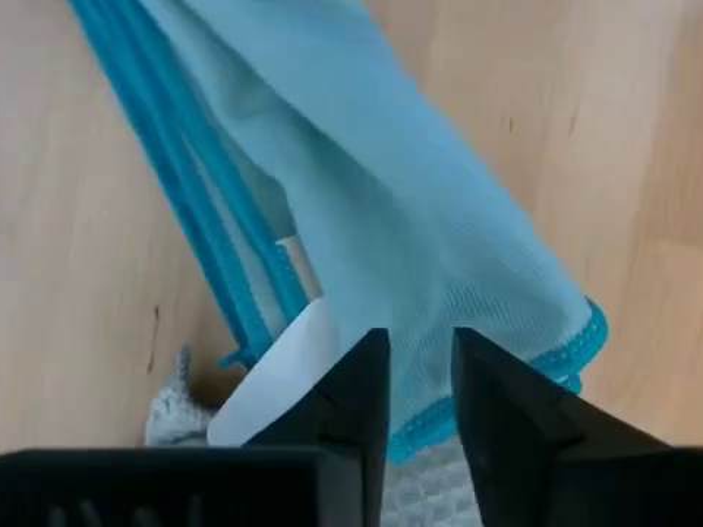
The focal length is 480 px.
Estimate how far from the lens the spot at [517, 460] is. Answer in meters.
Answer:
0.062 m.
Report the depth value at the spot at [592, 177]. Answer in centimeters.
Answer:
17.3 cm.
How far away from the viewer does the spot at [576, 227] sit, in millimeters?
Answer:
173 mm.
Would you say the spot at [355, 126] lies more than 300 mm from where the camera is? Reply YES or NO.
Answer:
NO.
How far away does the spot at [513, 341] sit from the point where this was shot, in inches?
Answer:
4.9 in.
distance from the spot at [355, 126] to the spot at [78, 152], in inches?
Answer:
3.1 in.
